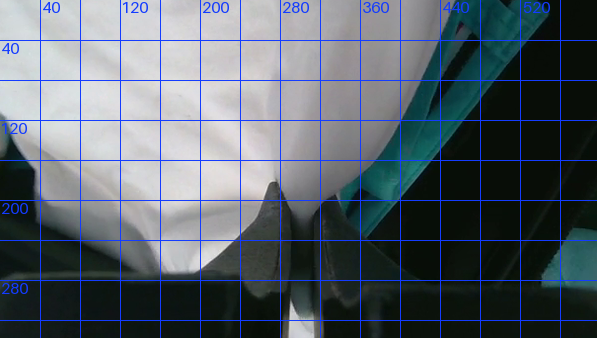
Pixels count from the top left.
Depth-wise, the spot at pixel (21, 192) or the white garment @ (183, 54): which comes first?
Measured from the camera, the closer of the spot at pixel (21, 192) and the white garment @ (183, 54) is the white garment @ (183, 54).
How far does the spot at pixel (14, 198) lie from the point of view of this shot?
From where the picture was taken, the spot at pixel (14, 198) is about 0.262 meters away.
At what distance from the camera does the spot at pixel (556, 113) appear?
From the viewpoint of this photo, the spot at pixel (556, 113) is 0.130 meters away.
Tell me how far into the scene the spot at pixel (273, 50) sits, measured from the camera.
The camera's distance to the spot at pixel (273, 50) comes out to 0.160 meters.
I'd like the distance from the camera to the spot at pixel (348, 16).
The depth of the spot at pixel (348, 16) is 0.132 meters.
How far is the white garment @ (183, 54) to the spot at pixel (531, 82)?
The distance from the white garment @ (183, 54) to the spot at pixel (531, 82) is 0.134 meters.
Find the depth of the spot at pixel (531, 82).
From the lens, the spot at pixel (531, 82) is about 0.137 meters away.
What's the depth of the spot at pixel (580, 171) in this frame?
From where the picture was taken, the spot at pixel (580, 171) is about 0.124 meters away.
